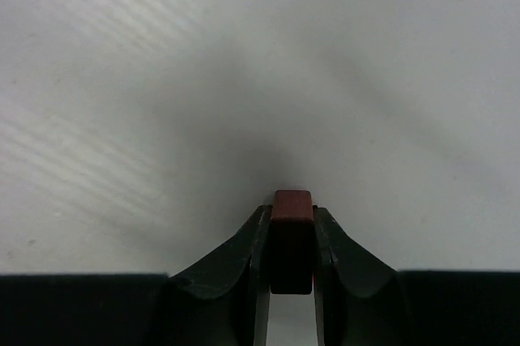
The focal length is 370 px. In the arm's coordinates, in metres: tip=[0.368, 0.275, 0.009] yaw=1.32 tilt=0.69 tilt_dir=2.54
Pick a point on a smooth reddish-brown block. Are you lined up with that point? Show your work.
Smooth reddish-brown block: pixel (292, 206)
Where the gripper would land if lowered straight down: (291, 214)
Offset right in the image ≈ -0.003 m
Offset up in the image ≈ 0.008 m
Image right, in the arm's axes = (cos(yaw), sin(yaw)) = (cos(1.32), sin(1.32)) = (0.248, 0.969)
Image up, in the arm's axes = (-sin(yaw), cos(yaw)) = (-0.969, 0.248)
Move = offset right · image right + offset up · image up = -0.003 · (0.248, 0.969) + 0.008 · (-0.969, 0.248) = (-0.008, -0.001) m
Goal = tip + move = (0.368, 0.275) + (-0.008, -0.001) = (0.360, 0.274) m
Distance to move = √((-0.008)² + (-0.001)²) = 0.008 m
Lined up (within 0.02 m)? 0.008 < 0.02, so yes
